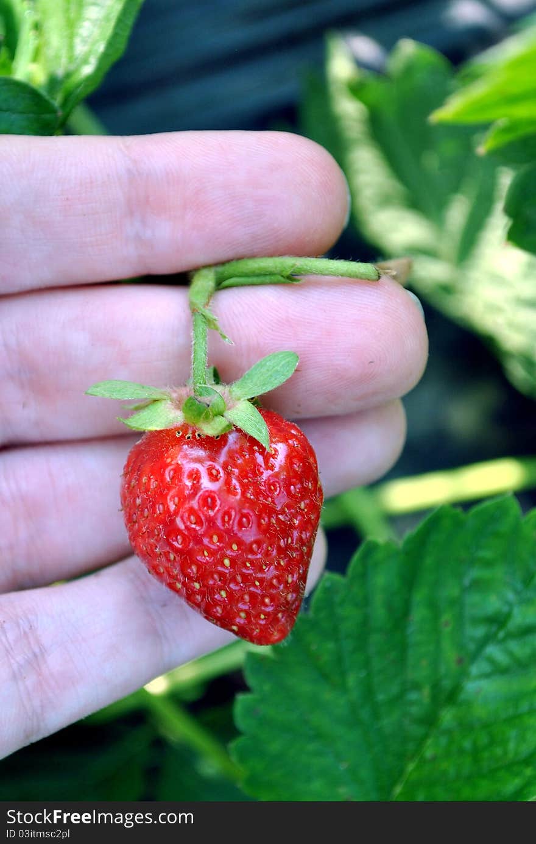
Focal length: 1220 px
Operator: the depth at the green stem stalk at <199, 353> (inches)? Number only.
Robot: 5.5
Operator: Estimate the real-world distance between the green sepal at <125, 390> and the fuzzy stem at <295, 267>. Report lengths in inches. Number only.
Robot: 1.0
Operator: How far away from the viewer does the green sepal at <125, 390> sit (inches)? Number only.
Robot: 5.3
